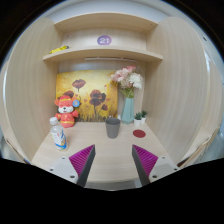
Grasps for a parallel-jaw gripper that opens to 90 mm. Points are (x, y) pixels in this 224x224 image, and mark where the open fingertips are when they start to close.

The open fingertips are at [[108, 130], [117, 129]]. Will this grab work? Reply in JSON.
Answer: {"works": false, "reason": "finger_hits_object"}

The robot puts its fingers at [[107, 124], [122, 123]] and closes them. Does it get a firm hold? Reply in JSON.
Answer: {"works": false, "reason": "misses"}

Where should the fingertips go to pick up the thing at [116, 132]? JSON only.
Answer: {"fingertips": [[104, 128], [120, 128]]}

